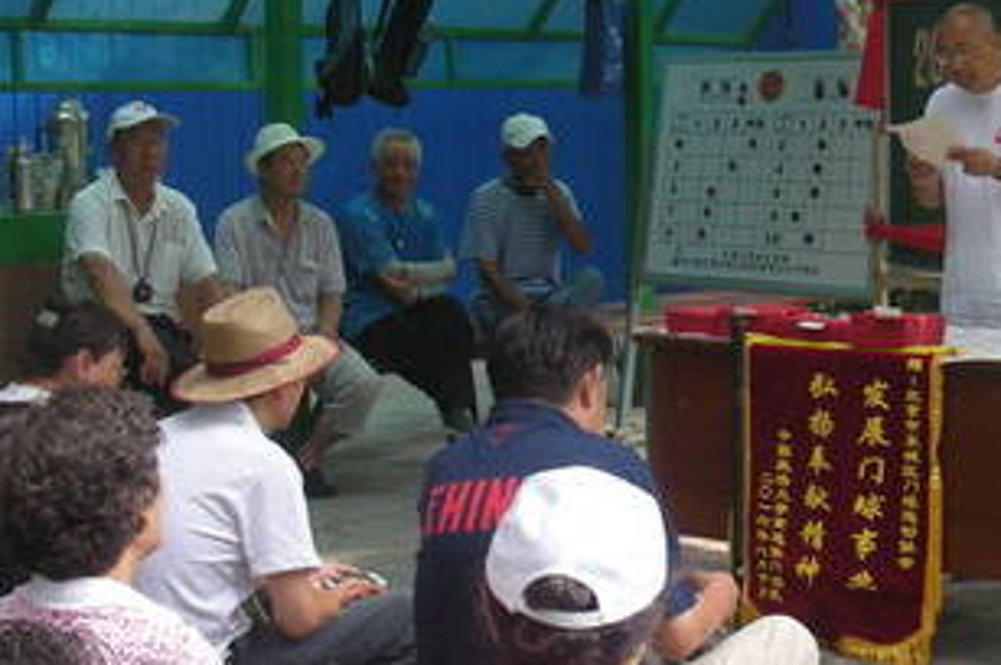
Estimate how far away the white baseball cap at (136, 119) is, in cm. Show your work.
Edges: (107, 134), (176, 118)
Physical size ≈ 22.7 cm
Apparent size = sqrt((176 - 107)^2 + (134 - 118)^2) = 71 px
Focal length ≈ 1980 px
Depth = focal length * physical size / apparent size = 1980 * 22.7 / 71 = 633.0 cm
